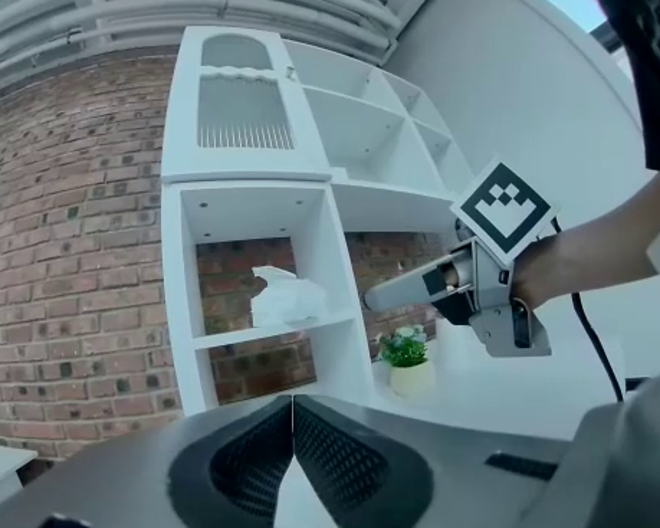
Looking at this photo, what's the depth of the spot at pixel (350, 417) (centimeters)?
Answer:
7.5
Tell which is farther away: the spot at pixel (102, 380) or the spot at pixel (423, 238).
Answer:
spot at pixel (423, 238)
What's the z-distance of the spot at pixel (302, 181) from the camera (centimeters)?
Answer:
39.0
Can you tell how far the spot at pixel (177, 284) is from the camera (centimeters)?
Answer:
24.6
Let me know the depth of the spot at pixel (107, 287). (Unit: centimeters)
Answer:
39.1
